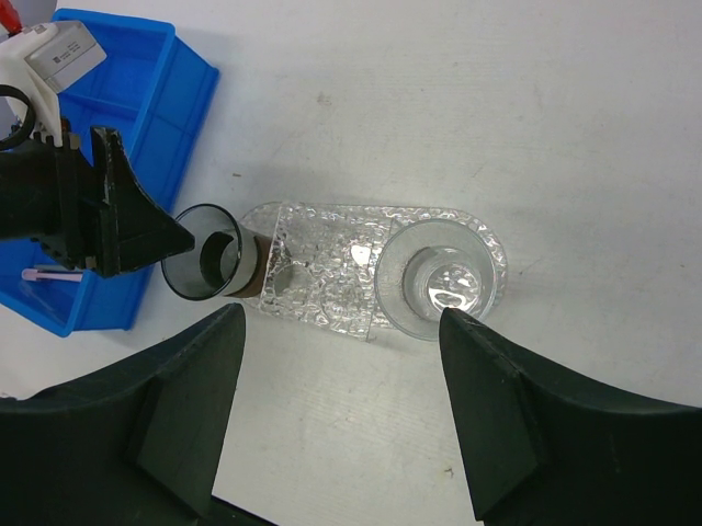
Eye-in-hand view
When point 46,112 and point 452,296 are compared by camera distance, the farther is point 452,296.
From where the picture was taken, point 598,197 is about 36.1 cm away.
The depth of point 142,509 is 7.7 cm.
